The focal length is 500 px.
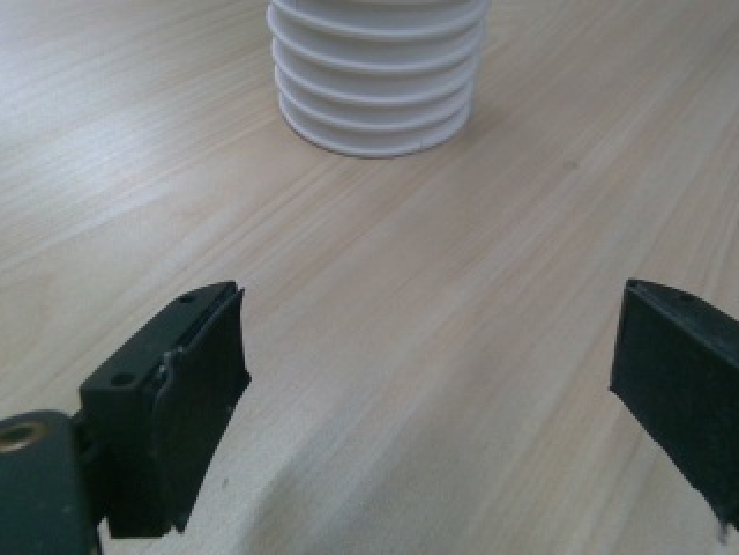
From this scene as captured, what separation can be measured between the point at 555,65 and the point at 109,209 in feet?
0.733

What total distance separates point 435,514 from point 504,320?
62mm

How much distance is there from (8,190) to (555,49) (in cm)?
26.7

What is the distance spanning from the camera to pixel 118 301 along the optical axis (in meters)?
0.154

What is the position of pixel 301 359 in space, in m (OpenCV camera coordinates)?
(-0.019, 0.023, 0.143)

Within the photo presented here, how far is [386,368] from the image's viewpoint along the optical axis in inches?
5.59

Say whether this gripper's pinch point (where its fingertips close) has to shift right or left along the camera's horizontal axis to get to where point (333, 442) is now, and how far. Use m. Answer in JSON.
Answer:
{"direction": "left", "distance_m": 0.022}

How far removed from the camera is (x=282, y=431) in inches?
5.10

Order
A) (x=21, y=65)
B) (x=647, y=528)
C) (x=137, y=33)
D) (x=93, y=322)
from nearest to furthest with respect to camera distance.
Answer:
(x=647, y=528) < (x=93, y=322) < (x=21, y=65) < (x=137, y=33)

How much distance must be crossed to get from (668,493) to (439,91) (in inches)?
5.81

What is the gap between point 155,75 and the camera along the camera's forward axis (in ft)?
0.777

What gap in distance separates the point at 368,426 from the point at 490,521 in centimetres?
3.7

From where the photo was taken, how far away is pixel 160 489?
66mm

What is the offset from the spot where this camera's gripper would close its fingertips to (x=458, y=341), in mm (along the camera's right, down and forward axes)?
(14, 12, 37)

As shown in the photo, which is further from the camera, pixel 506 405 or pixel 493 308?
pixel 493 308

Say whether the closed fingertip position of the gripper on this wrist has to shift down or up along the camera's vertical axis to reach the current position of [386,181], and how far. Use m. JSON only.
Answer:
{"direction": "up", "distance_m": 0.044}

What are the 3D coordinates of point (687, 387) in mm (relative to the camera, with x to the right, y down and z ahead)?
(48, 17, 74)

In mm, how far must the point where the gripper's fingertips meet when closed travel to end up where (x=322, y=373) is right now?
44

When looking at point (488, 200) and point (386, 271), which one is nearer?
point (386, 271)

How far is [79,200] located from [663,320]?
0.610 ft

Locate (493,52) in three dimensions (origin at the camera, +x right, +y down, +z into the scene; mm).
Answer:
(66, -121, 265)

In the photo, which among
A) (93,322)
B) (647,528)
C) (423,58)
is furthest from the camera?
(423,58)

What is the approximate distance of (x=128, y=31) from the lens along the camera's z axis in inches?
10.42

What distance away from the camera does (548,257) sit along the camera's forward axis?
0.563 feet

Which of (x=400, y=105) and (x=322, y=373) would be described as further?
(x=400, y=105)

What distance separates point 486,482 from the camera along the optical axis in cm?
12.3

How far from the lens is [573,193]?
0.194 metres
